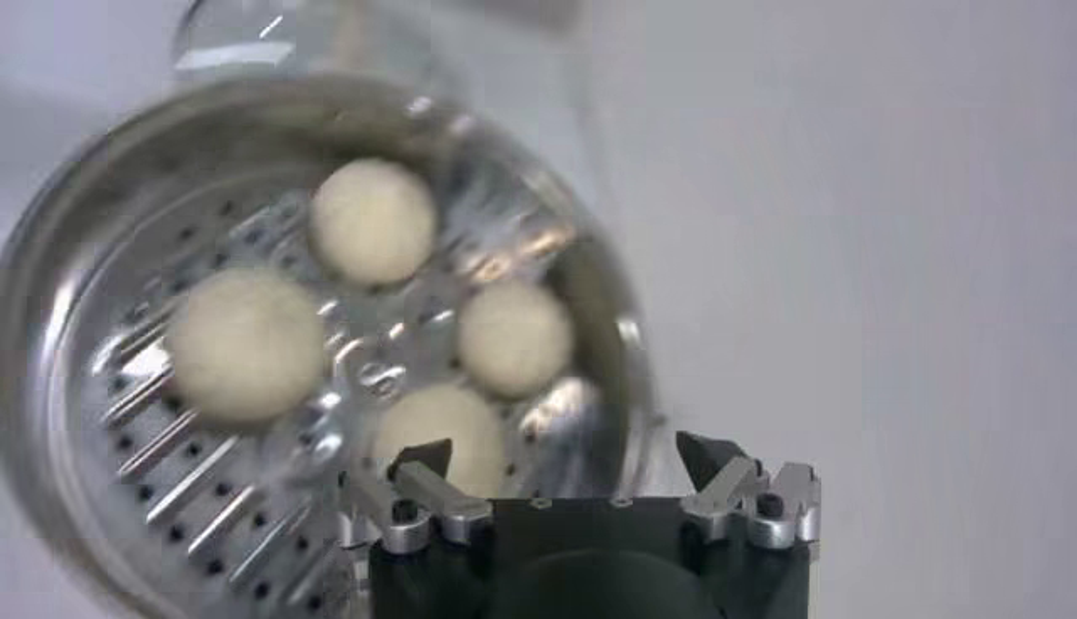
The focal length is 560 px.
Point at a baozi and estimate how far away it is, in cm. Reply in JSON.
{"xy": [374, 219], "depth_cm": 31.7}
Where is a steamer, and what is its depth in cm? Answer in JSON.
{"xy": [51, 254], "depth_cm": 22.1}
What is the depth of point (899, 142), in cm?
41.0
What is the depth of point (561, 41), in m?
0.774
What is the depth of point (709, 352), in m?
0.541
